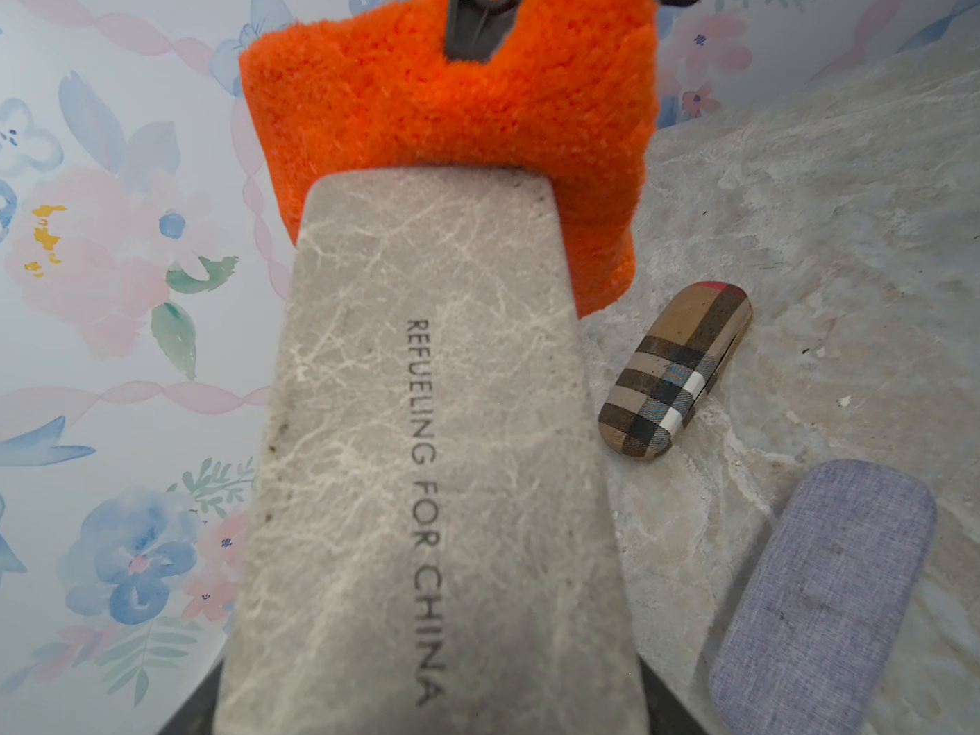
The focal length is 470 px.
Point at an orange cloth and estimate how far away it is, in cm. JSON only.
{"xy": [425, 96], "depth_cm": 11.0}
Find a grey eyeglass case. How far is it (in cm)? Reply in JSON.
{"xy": [425, 471], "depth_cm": 8.8}
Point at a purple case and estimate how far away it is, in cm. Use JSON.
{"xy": [821, 636], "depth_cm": 23.6}
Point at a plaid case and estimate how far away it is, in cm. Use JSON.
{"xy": [677, 369], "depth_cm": 36.9}
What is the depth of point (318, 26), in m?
0.117
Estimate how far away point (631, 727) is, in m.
0.070
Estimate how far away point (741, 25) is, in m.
0.549
